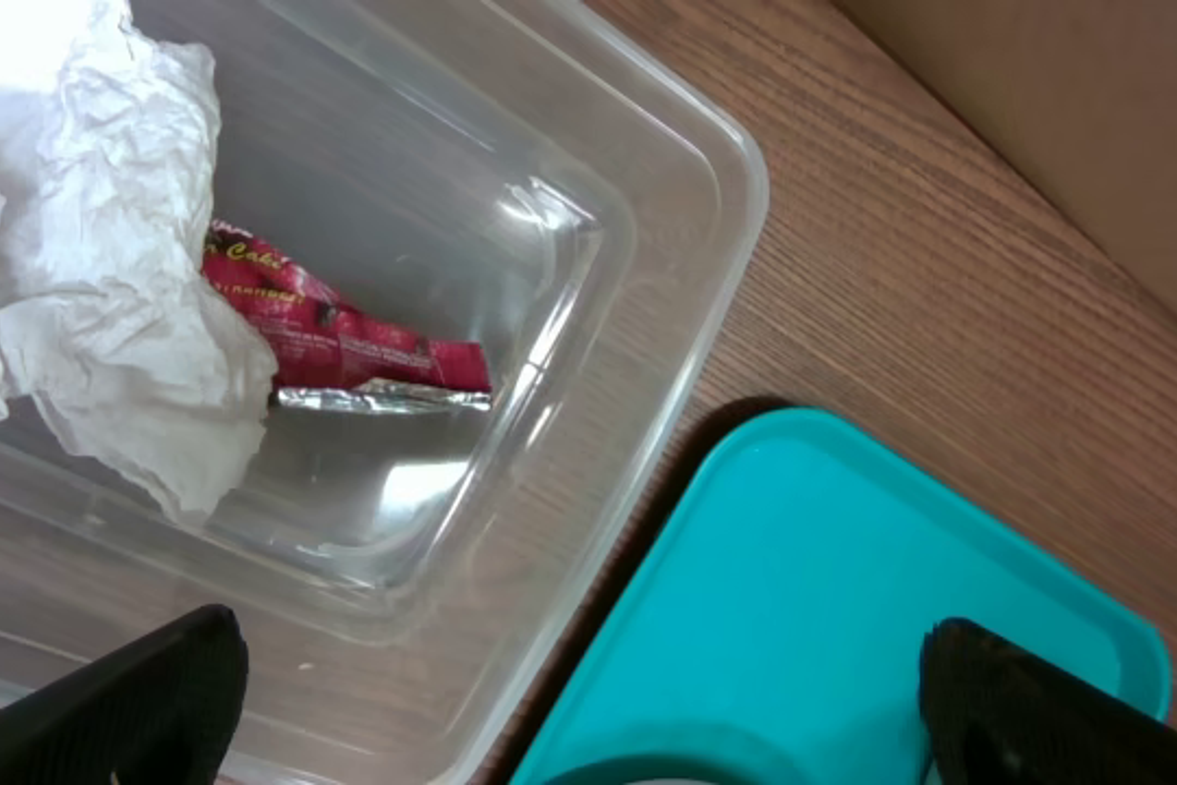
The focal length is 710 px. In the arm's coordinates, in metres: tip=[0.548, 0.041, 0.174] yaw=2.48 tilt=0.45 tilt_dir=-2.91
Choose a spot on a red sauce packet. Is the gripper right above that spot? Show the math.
Red sauce packet: at (358, 367)
Going straight down, the gripper lands at: (445, 434)
Gap right in the picture ~ -0.029 m
Gap up in the picture ~ 0.028 m
Picture right, in the arm's axes = (cos(yaw), sin(yaw)) = (cos(2.48), sin(2.48)) = (-0.789, 0.614)
Picture up, in the arm's axes = (-sin(yaw), cos(yaw)) = (-0.614, -0.789)
Move = gap right * picture right + gap up * picture up = -0.029 * (-0.789, 0.614) + 0.028 * (-0.614, -0.789) = (0.006, -0.040) m
New position = tip + move = (0.548, 0.041) + (0.006, -0.040) = (0.554, 0.001) m
Length of the move = sqrt(0.006**2 + (-0.040)**2) = 0.040 m
Lined up (within 0.02 m)? 0.040 >= 0.02, so no
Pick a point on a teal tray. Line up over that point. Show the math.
Teal tray: at (746, 677)
Going straight down, the gripper lands at: (445, 434)
Gap right in the picture ~ 0.129 m
Gap up in the picture ~ -0.112 m
Picture right, in the arm's axes = (cos(yaw), sin(yaw)) = (cos(2.48), sin(2.48)) = (-0.789, 0.614)
Picture up, in the arm's axes = (-sin(yaw), cos(yaw)) = (-0.614, -0.789)
Move = gap right * picture right + gap up * picture up = 0.129 * (-0.789, 0.614) + (-0.112) * (-0.614, -0.789) = (-0.033, 0.168) m
New position = tip + move = (0.548, 0.041) + (-0.033, 0.168) = (0.515, 0.209) m
Length of the move = sqrt((-0.033)**2 + 0.168**2) = 0.171 m
Already lined up (within 0.02 m)? 0.171 >= 0.02, so no
